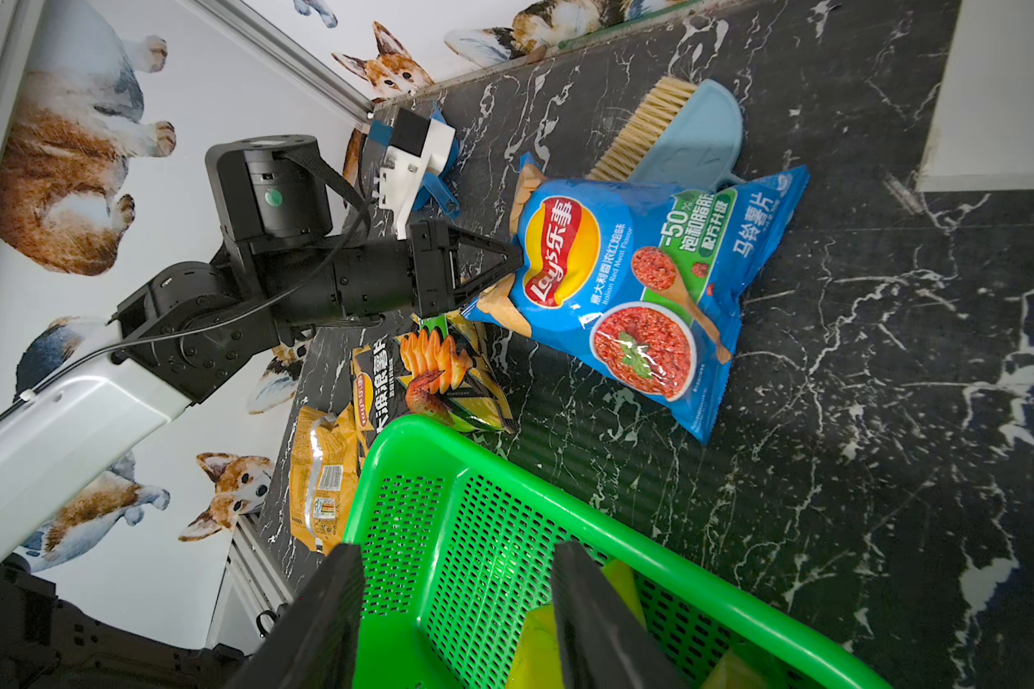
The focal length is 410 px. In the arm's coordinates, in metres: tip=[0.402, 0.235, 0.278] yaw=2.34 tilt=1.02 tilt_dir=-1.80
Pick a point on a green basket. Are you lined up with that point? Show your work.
Green basket: pixel (457, 525)
Spot straight below the gripper: (708, 511)
Error right in the picture ≈ -0.232 m
Error up in the picture ≈ -0.024 m
Picture right, in the arm's axes = (cos(yaw), sin(yaw)) = (cos(2.34), sin(2.34)) = (-0.696, 0.718)
Picture up, in the arm's axes = (-sin(yaw), cos(yaw)) = (-0.718, -0.696)
Move = error right × picture right + error up × picture up = -0.232 × (-0.696, 0.718) + (-0.024) × (-0.718, -0.696) = (0.179, -0.150) m
New position = tip + move = (0.402, 0.235) + (0.179, -0.150) = (0.581, 0.085) m
Distance to move = √(0.179² + (-0.150)²) = 0.234 m
Lined up (within 0.02 m)? 0.234 ≥ 0.02, so no
